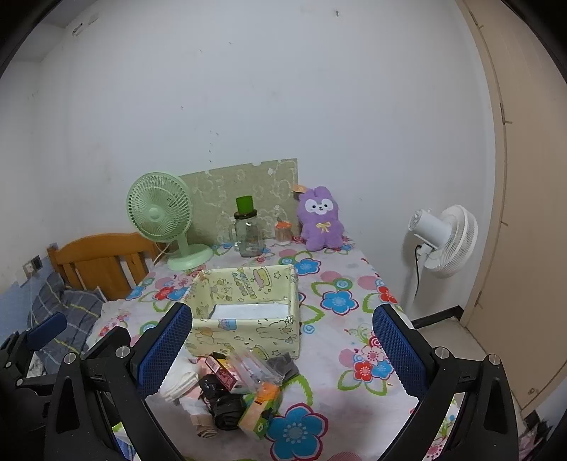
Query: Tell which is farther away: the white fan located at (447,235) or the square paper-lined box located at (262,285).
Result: The white fan
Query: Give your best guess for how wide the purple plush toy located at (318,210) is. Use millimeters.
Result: 119mm
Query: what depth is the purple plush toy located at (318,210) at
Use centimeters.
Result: 67.7cm
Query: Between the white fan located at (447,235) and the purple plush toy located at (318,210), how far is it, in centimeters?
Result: 48.9cm
